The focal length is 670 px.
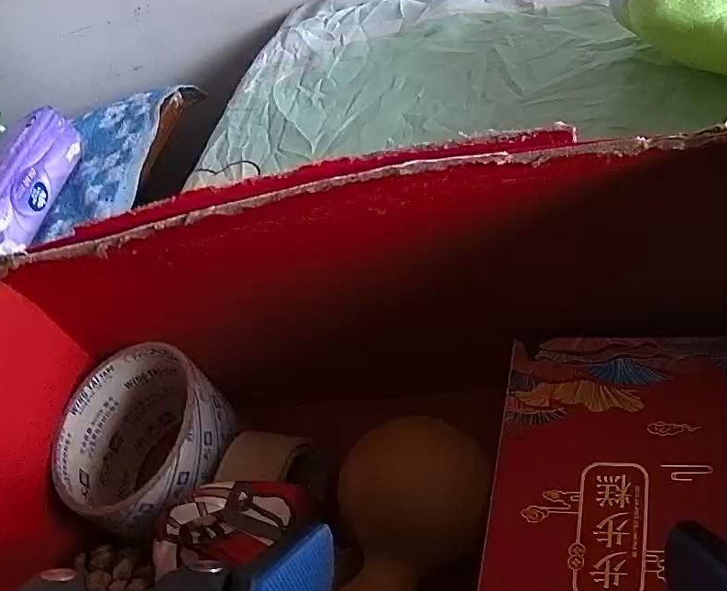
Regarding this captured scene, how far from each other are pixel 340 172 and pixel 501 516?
121 mm

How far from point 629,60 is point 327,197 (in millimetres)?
289

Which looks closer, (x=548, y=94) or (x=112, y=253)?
(x=112, y=253)

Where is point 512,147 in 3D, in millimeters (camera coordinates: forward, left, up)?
(193, -42, 44)

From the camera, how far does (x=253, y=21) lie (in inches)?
25.50

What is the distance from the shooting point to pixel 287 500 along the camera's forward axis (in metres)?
0.24

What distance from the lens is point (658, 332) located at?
0.783 ft

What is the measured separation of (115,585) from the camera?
9.55 inches

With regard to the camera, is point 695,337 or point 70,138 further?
point 70,138

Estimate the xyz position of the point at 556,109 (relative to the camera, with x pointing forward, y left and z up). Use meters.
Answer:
(0.394, -0.113, 0.115)

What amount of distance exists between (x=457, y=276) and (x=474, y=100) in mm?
230

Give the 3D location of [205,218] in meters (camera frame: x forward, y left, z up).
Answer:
(0.229, 0.054, 0.026)

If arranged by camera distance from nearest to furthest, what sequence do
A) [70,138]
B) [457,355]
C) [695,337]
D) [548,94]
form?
[695,337], [457,355], [548,94], [70,138]

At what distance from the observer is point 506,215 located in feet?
0.68

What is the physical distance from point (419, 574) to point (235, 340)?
0.12m

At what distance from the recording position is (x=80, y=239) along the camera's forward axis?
0.25m

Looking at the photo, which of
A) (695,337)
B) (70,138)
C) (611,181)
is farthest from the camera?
(70,138)

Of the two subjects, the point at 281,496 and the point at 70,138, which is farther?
the point at 70,138

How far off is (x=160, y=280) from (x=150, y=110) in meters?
0.40

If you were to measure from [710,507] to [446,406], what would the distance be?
0.13 meters

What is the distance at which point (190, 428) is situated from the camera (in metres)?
0.26

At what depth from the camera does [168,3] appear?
647mm

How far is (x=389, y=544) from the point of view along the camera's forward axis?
0.22 metres
